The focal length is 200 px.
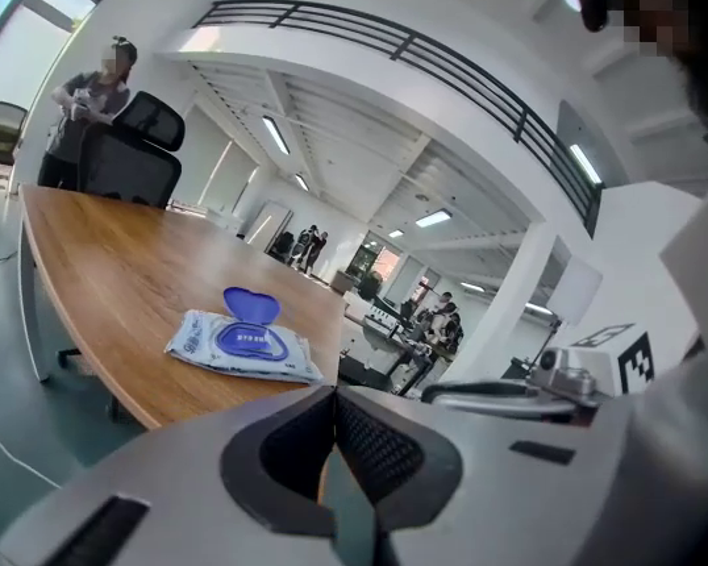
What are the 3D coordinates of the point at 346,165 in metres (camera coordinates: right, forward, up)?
(-0.103, 3.577, 2.312)

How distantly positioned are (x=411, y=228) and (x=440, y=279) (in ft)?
4.67

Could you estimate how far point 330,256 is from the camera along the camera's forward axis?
4.44 metres

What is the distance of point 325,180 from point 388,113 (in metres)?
2.64

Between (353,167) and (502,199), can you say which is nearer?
(502,199)

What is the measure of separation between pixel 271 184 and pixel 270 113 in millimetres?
1917

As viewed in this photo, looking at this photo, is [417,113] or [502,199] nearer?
[417,113]

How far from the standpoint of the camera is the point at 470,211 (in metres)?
2.89

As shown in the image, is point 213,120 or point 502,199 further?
point 213,120

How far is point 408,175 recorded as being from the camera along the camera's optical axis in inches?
113.30

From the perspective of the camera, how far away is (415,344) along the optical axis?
1.96 m

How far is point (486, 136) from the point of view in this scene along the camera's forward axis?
1416 mm

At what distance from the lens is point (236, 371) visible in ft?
0.72

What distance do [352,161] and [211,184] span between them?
11.263 feet

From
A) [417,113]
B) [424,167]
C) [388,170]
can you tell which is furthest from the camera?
[388,170]

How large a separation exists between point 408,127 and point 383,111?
1.070 feet

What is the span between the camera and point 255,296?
353 millimetres

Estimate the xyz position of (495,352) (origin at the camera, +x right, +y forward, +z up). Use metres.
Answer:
(1.397, 1.705, -0.662)

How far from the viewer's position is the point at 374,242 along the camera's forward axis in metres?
4.44

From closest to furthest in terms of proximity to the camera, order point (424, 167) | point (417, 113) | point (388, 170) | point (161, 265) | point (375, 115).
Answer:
point (161, 265)
point (417, 113)
point (375, 115)
point (424, 167)
point (388, 170)

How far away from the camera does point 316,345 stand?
0.44m

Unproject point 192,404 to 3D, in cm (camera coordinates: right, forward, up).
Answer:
(-16.6, 14.8, -12.9)

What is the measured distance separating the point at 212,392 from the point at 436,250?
4826 millimetres
